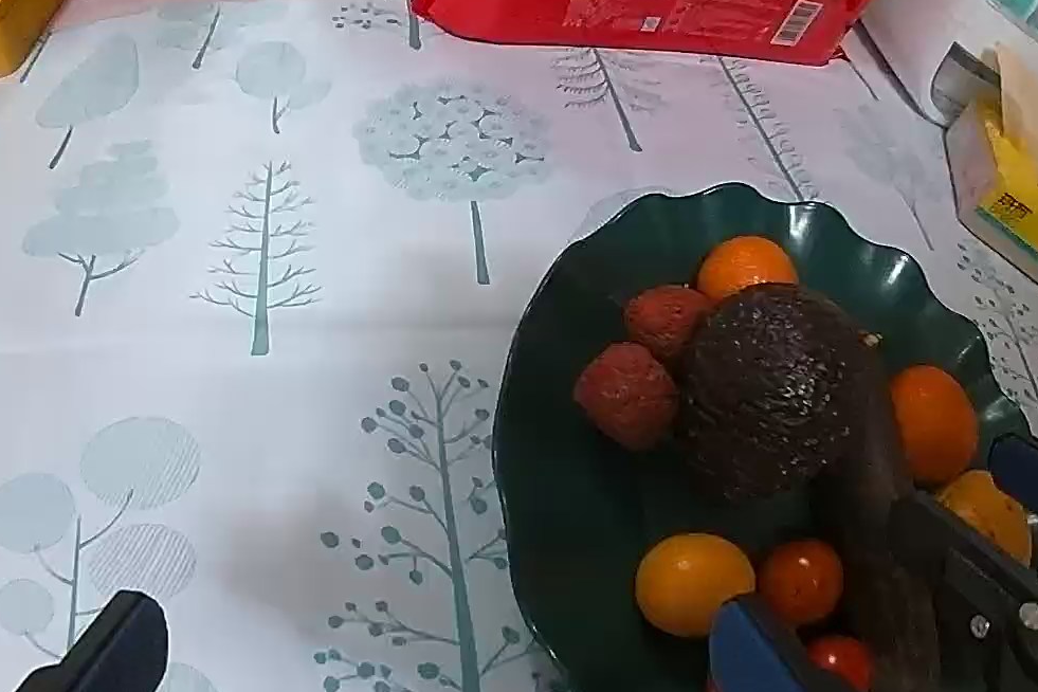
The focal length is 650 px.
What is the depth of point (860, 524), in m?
0.17
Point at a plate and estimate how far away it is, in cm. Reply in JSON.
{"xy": [584, 507], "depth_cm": 18.8}
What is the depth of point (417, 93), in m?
0.28
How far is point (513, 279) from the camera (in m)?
0.24
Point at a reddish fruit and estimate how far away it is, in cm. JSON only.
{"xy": [625, 392], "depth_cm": 18.1}
